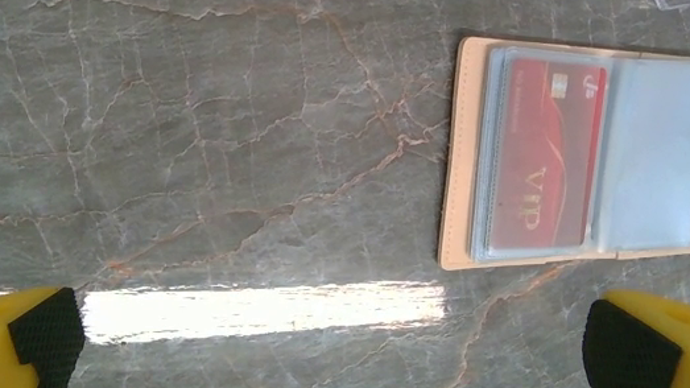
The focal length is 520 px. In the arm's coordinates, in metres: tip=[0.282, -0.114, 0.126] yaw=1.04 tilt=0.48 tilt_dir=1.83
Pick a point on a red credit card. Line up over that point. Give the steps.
Red credit card: pixel (549, 153)
Where the gripper would land: (233, 177)
Gap right in the picture ≈ 0.142 m
Gap up in the picture ≈ 0.001 m
Picture right, in the arm's axes = (cos(yaw), sin(yaw)) = (cos(1.04), sin(1.04)) = (0.506, 0.862)
Picture up, in the arm's axes = (-sin(yaw), cos(yaw)) = (-0.862, 0.506)
Move = gap right * picture right + gap up * picture up = 0.142 * (0.506, 0.862) + 0.001 * (-0.862, 0.506) = (0.071, 0.123) m
Goal = tip + move = (0.282, -0.114) + (0.071, 0.123) = (0.353, 0.009) m
Length of the move = sqrt(0.071^2 + 0.123^2) = 0.142 m
Lined up already (within 0.02 m)? 0.142 >= 0.02, so no
